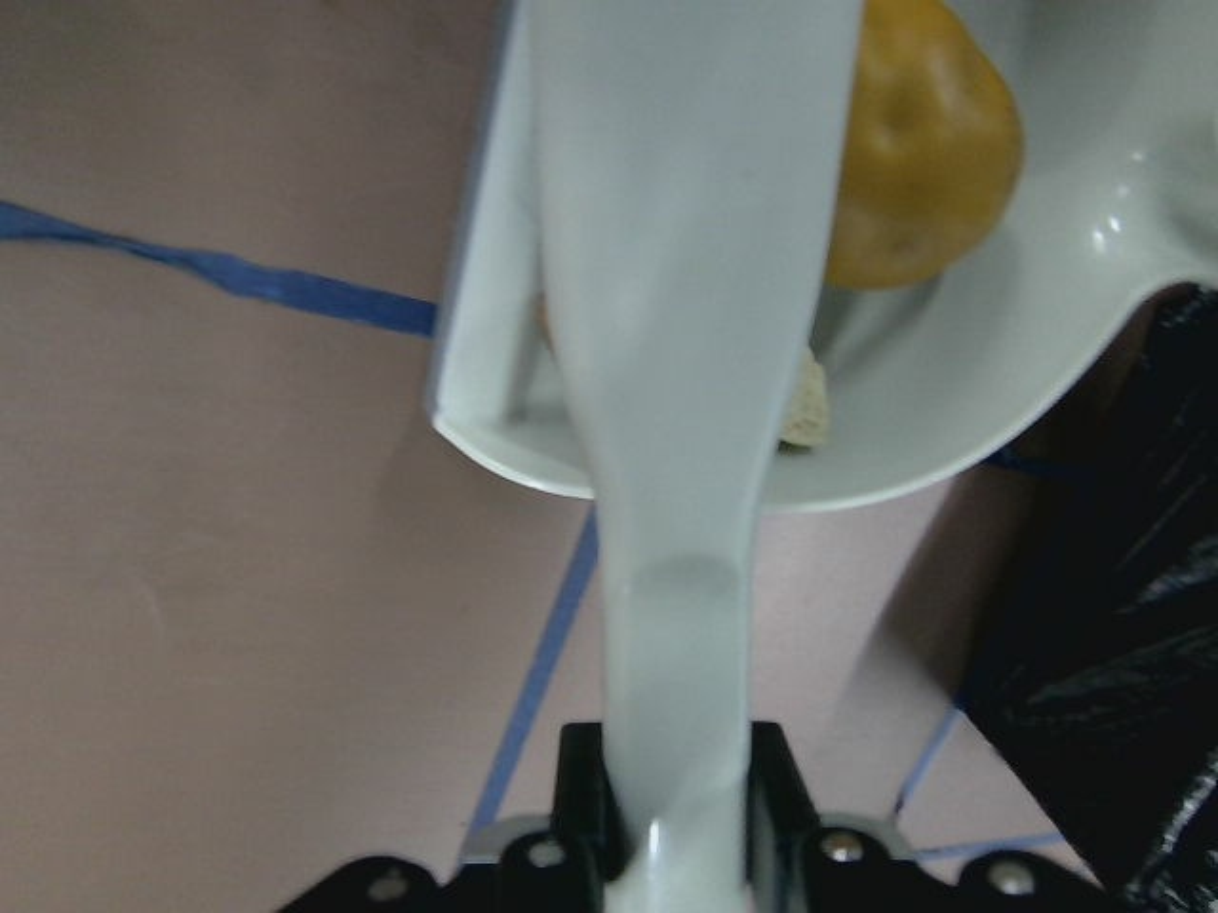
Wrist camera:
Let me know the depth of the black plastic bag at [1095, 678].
Approx. 12.5 inches
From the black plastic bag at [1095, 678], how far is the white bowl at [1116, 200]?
Approx. 6.6 inches
